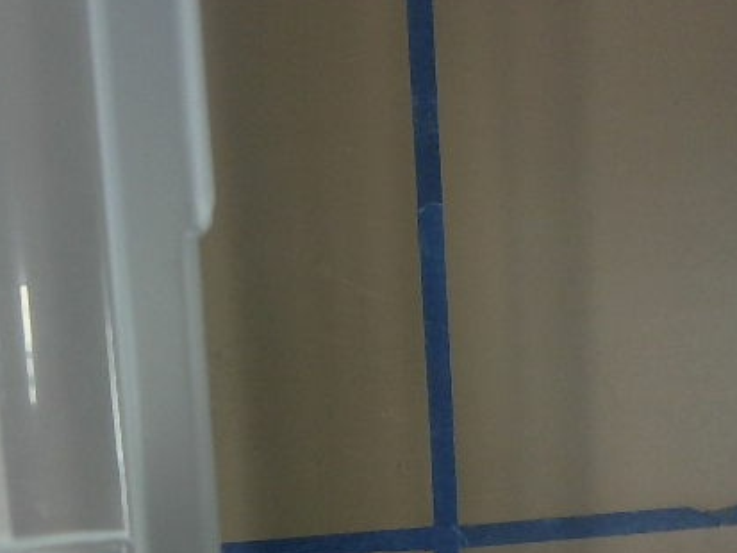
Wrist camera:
How far away does the point at (111,462) sit from the point where this was shot? Roughly is fine.

0.33 metres

Depth estimate for the point at (623,509), please. Roughly is fine.

0.36 metres

Give the depth of the point at (279,304) relative to the camera. Roughly is fine.

0.33 metres

What's the depth of the point at (393,70) in this frame? Roughly is fine.

0.33 metres

How far from the camera would you say the point at (22,72) is? Roughly is fine.

0.31 metres

Depth to the point at (477,543), please. Roughly is fine.

0.35 metres

